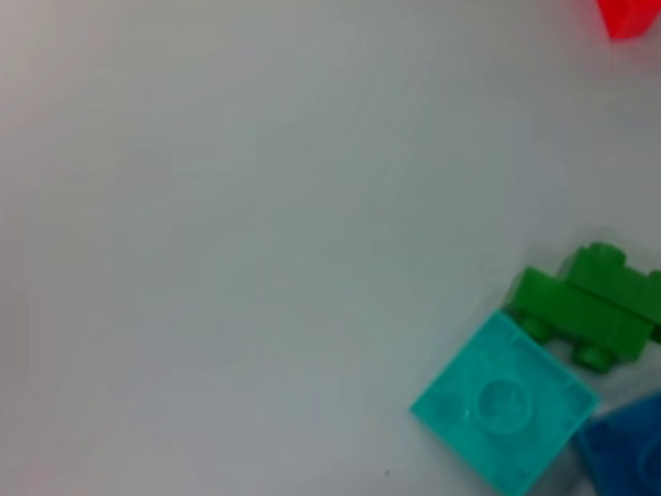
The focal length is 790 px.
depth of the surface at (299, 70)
That's 211 mm.
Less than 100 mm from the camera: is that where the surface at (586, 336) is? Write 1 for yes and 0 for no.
0
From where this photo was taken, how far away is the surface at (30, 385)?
Approximately 193 mm.
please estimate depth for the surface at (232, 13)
About 215 mm.
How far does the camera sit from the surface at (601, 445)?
About 178 mm from the camera.
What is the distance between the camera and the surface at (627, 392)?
190 mm, roughly.
